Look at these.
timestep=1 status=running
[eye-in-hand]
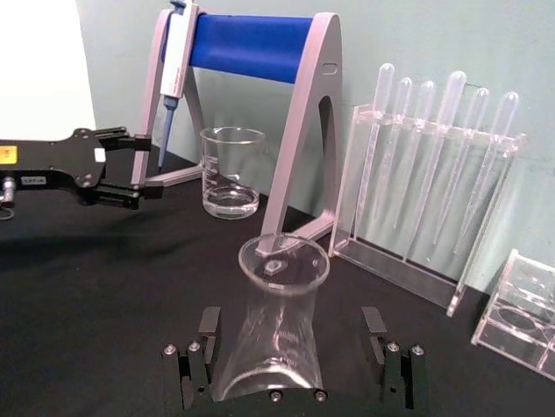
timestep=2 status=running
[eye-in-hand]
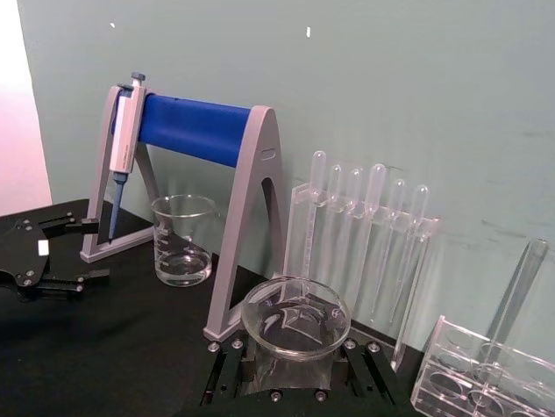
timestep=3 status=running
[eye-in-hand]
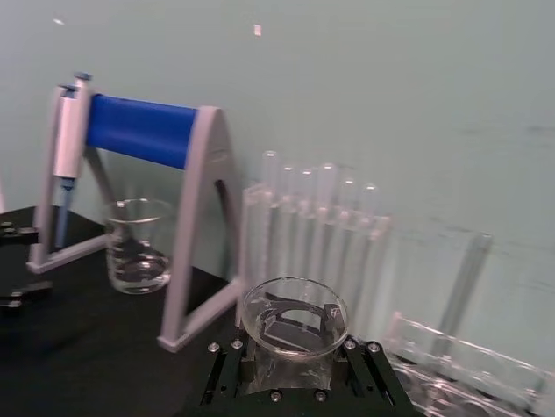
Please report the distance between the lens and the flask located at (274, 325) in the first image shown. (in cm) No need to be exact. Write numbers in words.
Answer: seventeen centimetres
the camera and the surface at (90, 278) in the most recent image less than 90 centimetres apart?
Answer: yes
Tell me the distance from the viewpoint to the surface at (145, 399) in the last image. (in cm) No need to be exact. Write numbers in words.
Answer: thirty-four centimetres
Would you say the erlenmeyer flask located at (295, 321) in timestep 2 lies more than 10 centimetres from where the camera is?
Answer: yes
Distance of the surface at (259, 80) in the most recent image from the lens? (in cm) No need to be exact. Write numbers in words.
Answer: forty-two centimetres
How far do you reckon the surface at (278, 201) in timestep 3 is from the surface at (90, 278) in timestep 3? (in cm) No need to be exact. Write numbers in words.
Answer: thirty-three centimetres
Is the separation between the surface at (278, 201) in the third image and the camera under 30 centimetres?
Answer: no
